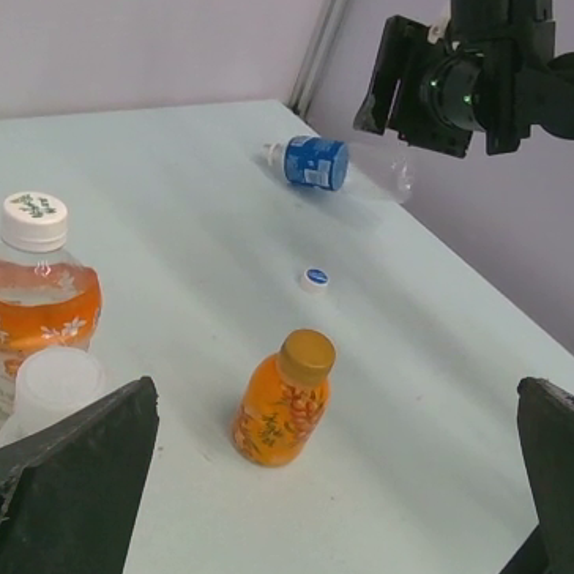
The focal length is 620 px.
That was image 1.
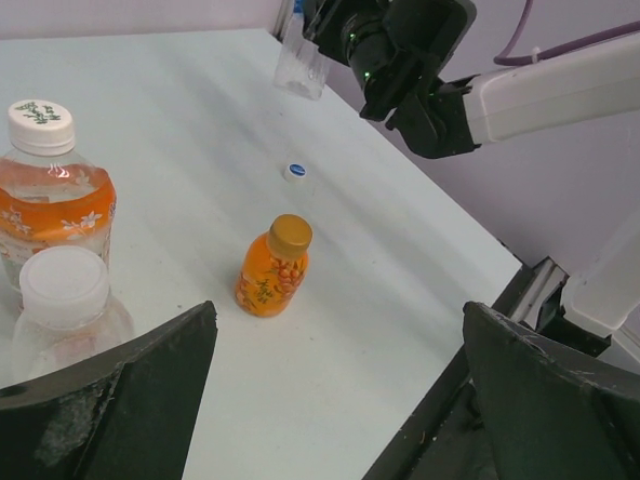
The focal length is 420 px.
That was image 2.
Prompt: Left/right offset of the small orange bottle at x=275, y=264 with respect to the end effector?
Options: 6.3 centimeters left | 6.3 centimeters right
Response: 6.3 centimeters left

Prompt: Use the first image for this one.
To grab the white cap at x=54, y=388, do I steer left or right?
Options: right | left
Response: left

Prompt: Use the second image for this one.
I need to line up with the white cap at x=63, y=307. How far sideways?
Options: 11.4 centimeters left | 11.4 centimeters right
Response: 11.4 centimeters left

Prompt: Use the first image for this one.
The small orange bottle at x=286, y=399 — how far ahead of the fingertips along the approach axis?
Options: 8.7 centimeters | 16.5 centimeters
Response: 16.5 centimeters

